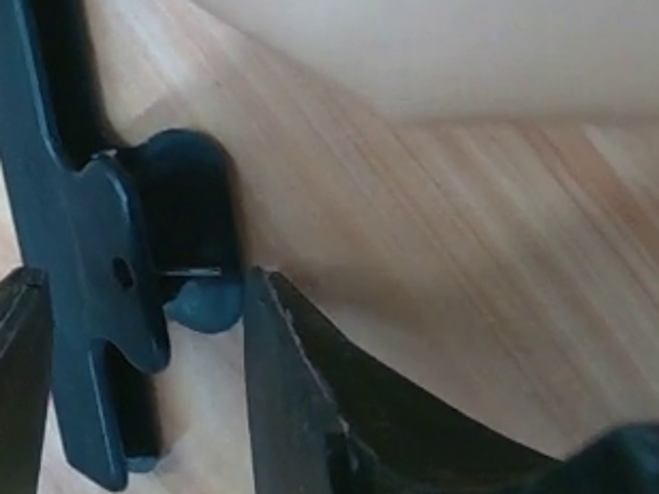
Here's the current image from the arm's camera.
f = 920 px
From the lens, pixel (x=315, y=448) is about 84 millimetres away.
Pixel (x=289, y=486) sits 96 millimetres from the camera.
Looking through the camera, pixel (x=456, y=458) is about 77 millimetres away.
Pixel (x=495, y=465) sits 78 millimetres from the camera.
The camera is separated from pixel (x=86, y=187) by 146 millimetres.
